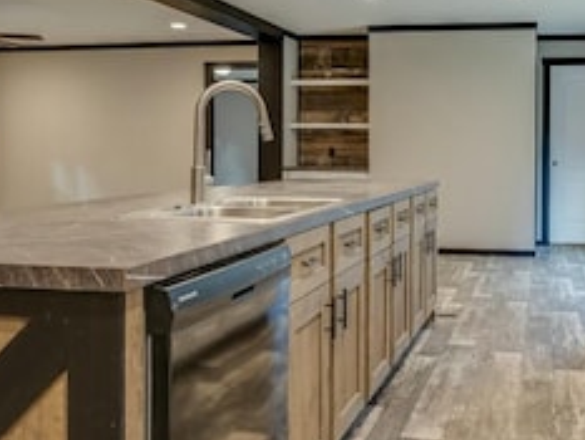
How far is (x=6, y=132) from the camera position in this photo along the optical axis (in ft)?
33.3

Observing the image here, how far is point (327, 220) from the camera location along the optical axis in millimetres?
2371

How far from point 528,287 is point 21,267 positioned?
4.93 m

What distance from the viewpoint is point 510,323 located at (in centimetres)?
457

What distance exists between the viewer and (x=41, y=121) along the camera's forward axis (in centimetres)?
997

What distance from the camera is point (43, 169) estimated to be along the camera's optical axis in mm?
10008

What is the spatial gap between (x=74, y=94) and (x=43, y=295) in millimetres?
8967

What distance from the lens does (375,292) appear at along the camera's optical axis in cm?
309

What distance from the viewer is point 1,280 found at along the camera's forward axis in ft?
4.44

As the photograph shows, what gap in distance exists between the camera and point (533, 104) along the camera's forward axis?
6978mm

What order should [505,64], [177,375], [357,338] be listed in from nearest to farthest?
[177,375]
[357,338]
[505,64]

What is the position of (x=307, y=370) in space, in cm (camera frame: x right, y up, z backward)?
(6, -45, -232)

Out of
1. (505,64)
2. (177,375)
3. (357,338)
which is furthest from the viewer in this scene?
(505,64)

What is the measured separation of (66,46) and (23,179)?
1799 millimetres

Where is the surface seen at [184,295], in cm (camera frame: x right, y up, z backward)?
(-19, -13, -143)

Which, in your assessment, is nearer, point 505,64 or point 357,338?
point 357,338

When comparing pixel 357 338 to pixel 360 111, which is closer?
pixel 357 338

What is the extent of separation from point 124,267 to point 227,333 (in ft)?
1.42

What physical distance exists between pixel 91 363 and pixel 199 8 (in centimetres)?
540

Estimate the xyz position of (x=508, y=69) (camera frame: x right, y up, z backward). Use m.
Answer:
(2.19, 1.53, -7.03)

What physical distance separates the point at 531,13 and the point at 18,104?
22.1 feet

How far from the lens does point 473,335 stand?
4.31 meters
